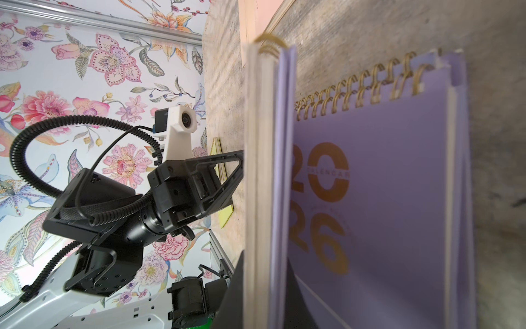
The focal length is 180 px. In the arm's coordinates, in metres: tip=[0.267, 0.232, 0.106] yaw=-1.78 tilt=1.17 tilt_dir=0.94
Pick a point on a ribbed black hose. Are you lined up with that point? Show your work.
Ribbed black hose: at (103, 220)
Where the gripper would land, going straight down: (374, 229)
Gap right in the picture ~ -0.148 m
Gap up in the picture ~ -0.016 m (measured in the arm's xy plane; from this camera angle, the point appears above the landing spot)
Picture right, in the arm's axes = (cos(yaw), sin(yaw)) = (cos(-1.78), sin(-1.78)) = (-0.208, -0.978)
Picture up, in the arm's axes = (-sin(yaw), cos(yaw)) = (0.978, -0.208)
Move = gap right * picture right + gap up * picture up = -0.148 * (-0.208, -0.978) + (-0.016) * (0.978, -0.208) = (0.015, 0.148) m
Target = tip + move = (0.267, 0.232) + (0.015, 0.148) = (0.282, 0.380) m
Distance to move = sqrt(0.015**2 + 0.148**2) = 0.149 m
Lined up (within 0.02 m)? 0.149 >= 0.02, so no
